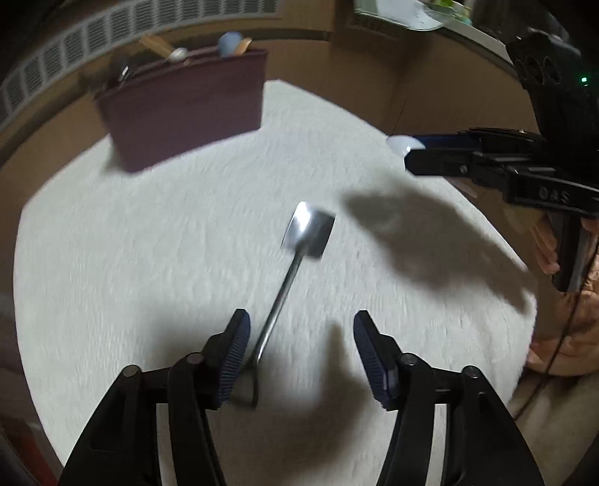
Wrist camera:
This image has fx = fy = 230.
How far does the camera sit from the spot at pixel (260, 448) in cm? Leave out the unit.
10.1

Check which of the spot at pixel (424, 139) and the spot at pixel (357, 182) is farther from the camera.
spot at pixel (357, 182)

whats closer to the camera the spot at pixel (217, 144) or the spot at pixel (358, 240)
spot at pixel (358, 240)

